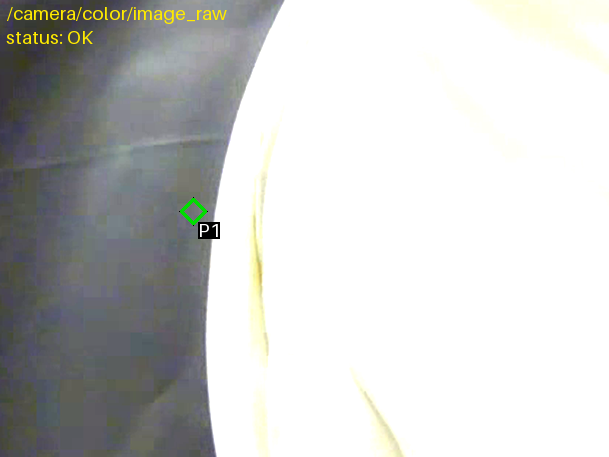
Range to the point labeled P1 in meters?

0.389

